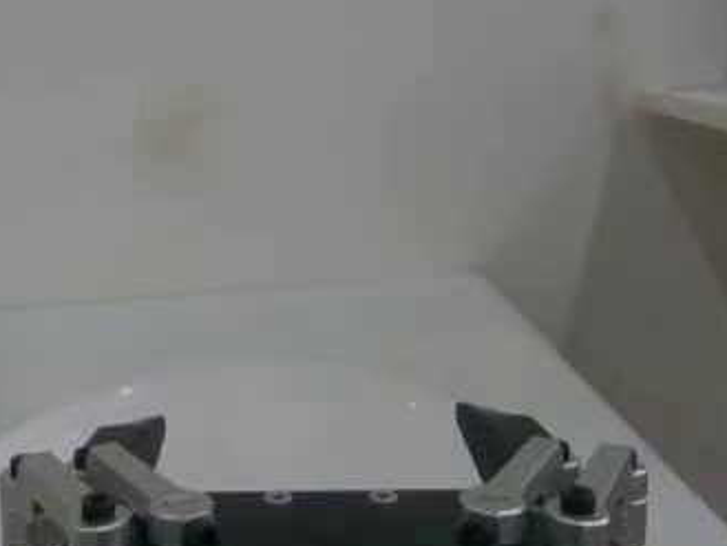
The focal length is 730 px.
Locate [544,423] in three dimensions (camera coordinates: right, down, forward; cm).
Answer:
(10.7, 9.0, 45.4)

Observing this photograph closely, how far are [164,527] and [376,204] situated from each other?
0.507 m

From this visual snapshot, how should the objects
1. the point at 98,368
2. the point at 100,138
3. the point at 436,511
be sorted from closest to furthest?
the point at 436,511
the point at 98,368
the point at 100,138

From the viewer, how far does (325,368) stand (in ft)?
1.496

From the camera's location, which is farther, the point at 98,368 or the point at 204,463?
the point at 98,368

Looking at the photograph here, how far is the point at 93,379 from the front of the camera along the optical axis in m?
0.490

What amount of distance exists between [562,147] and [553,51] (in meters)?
0.081

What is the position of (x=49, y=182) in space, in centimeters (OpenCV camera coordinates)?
(-25.7, -7.4, 56.9)

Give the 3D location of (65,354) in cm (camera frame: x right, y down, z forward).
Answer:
(-22.2, 6.1, 52.0)

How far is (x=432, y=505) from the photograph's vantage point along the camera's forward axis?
162 millimetres

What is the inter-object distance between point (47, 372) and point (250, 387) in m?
0.163

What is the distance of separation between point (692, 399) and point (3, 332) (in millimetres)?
650

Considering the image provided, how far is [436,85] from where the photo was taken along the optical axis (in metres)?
0.609

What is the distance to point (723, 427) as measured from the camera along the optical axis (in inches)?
30.79

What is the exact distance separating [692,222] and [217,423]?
1.606 feet

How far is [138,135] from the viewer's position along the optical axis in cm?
57.2

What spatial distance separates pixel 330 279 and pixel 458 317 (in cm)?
12.2

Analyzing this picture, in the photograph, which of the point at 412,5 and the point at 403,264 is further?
the point at 403,264

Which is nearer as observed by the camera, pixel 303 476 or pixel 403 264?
pixel 303 476

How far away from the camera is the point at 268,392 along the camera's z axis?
0.442 metres

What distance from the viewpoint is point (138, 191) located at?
58.7 cm

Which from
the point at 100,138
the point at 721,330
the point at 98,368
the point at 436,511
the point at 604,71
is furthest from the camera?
the point at 721,330

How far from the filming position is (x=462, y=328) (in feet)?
1.886
